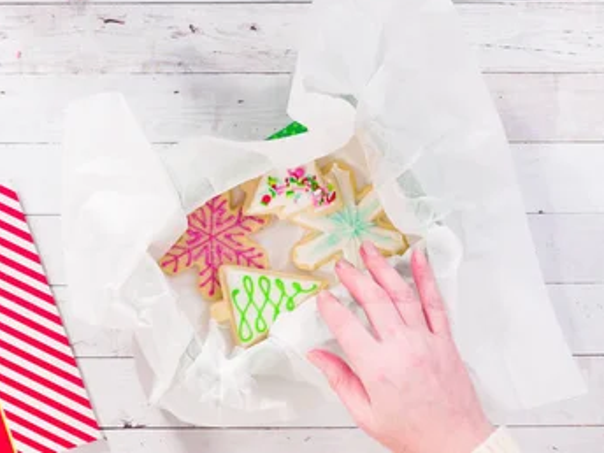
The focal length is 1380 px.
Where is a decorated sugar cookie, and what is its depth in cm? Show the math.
Location: (345, 225)
Edges: (292, 255), (381, 206)
Size in pixels = √((381 - 292)² + (255 - 206)²) = 102 px
Physical size ≈ 7.9 cm
Distance from the camera = focal length · physical size / size in pixels = 1380 · 7.9 / 102 = 106.9 cm
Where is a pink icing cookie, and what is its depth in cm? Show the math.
Location: (216, 244)
Edges: (167, 273), (260, 216)
Size in pixels = √((260 - 167)² + (273 - 216)²) = 109 px
Physical size ≈ 8.4 cm
Distance from the camera = focal length · physical size / size in pixels = 1380 · 8.4 / 109 = 106.3 cm
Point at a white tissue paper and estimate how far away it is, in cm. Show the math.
Location: (408, 157)
Edges: (74, 297), (503, 136)
Size in pixels = √((503 - 74)² + (297 - 136)²) = 458 px
Physical size ≈ 33.2 cm
Distance from the camera = focal length · physical size / size in pixels = 1380 · 33.2 / 458 = 100.0 cm
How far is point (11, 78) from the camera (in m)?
1.092
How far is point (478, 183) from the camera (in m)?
0.999
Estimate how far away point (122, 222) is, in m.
0.983
